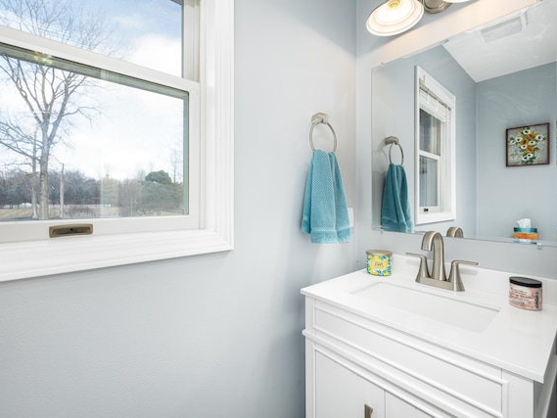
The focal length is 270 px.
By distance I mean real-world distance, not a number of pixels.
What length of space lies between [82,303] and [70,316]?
1.5 inches

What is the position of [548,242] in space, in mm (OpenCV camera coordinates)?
(938, 116, 990)

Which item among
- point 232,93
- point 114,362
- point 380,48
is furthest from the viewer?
point 380,48

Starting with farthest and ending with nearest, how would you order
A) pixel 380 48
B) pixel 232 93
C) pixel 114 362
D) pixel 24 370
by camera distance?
pixel 380 48, pixel 232 93, pixel 114 362, pixel 24 370

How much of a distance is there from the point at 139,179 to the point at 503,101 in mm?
1365

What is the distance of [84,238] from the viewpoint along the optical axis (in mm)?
764

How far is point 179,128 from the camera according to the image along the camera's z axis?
1.00 m

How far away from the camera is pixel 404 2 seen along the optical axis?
48.4 inches

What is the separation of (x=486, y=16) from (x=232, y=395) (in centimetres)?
178

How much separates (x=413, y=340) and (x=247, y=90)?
102 cm

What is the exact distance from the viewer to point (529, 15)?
3.35ft

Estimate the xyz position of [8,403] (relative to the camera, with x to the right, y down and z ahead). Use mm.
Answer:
(-649, 468, 638)

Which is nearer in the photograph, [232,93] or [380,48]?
[232,93]

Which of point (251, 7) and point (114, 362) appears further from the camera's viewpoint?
point (251, 7)

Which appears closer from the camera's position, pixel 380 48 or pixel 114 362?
pixel 114 362

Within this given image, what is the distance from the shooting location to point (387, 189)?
1429 mm

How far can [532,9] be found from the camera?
3.32 ft

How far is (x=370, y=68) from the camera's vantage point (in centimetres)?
148

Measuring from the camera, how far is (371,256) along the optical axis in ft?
4.41

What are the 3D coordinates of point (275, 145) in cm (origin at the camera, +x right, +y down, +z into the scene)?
(-1, -27, 116)

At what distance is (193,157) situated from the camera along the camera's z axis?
101cm

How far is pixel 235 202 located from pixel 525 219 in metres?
1.07

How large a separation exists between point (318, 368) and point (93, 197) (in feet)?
3.27
